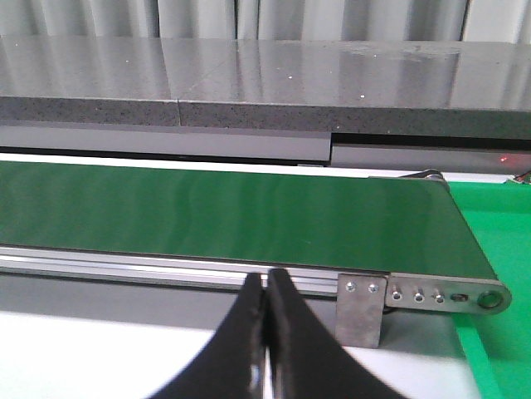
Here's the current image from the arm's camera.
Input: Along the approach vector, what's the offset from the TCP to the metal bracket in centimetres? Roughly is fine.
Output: 15 centimetres.
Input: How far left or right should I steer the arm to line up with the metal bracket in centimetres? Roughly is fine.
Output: 7 centimetres to the right.
